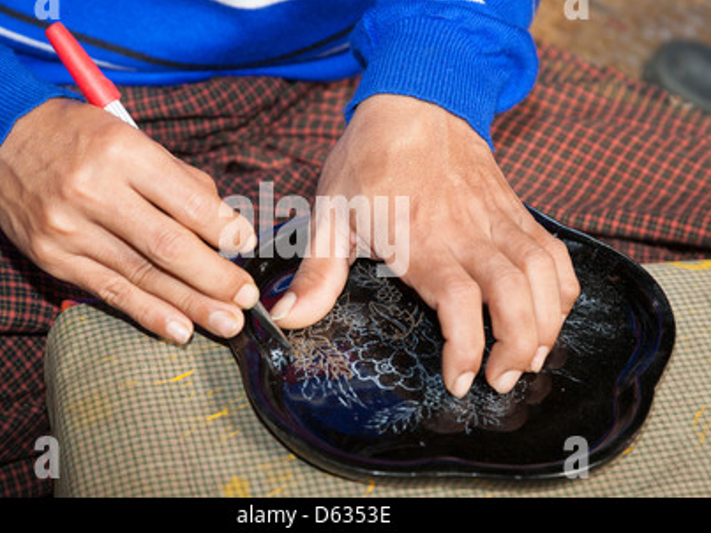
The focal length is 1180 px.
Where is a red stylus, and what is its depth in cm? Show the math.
Pixel: (87, 73)
Opposite edges: (50, 25), (133, 126)
Apparent span = sqrt((133 - 50)^2 + (126 - 25)^2) = 131 px
Actual span: about 7.2 cm
Distance from the camera = focal length * actual span / apparent span = 1180 * 7.2 / 131 = 64.9 cm
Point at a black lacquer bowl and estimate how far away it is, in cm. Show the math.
Pixel: (406, 397)
Opposite edges: (244, 383), (664, 366)
Apparent span = sqrt((664 - 244)^2 + (383 - 366)^2) = 420 px
Actual span: about 22.0 cm
Distance from the camera = focal length * actual span / apparent span = 1180 * 22.0 / 420 = 61.8 cm
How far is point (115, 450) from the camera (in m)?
0.605
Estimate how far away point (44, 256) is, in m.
0.648
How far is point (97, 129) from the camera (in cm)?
62.3
